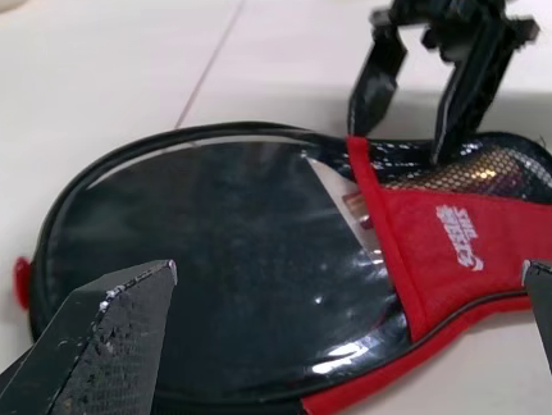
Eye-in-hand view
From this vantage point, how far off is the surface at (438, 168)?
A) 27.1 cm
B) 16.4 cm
A) 27.1 cm
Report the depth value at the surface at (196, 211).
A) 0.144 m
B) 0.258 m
B) 0.258 m
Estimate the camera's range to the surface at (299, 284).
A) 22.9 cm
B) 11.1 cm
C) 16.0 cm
A) 22.9 cm
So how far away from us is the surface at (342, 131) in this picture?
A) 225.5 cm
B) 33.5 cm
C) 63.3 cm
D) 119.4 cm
B) 33.5 cm
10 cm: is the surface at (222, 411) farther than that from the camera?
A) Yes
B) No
A) Yes
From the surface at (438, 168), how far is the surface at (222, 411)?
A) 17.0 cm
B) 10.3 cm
A) 17.0 cm
